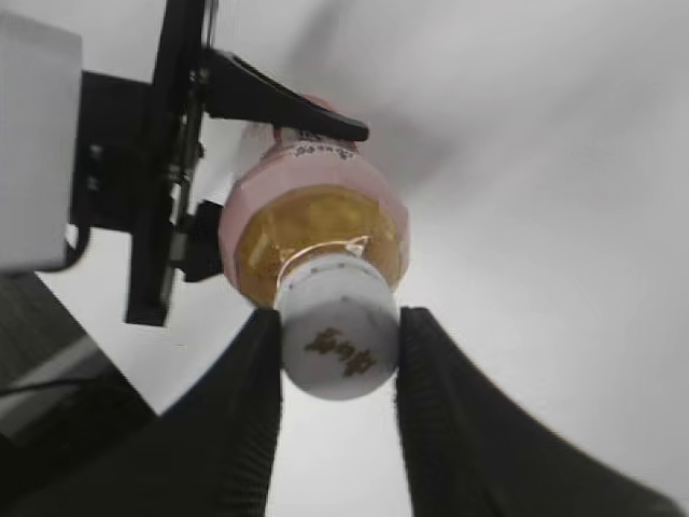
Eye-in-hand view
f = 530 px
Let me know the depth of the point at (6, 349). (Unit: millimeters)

Somewhere near 1238 millimeters.

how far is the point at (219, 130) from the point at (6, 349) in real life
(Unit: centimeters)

Roughly 119.6 centimeters in a straight line.

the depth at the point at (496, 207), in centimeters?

Around 30.6 centimeters.

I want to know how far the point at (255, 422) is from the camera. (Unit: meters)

0.087 meters, roughly.

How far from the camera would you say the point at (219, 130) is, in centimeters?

That's 33.2 centimeters.

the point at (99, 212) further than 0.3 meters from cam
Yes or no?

no

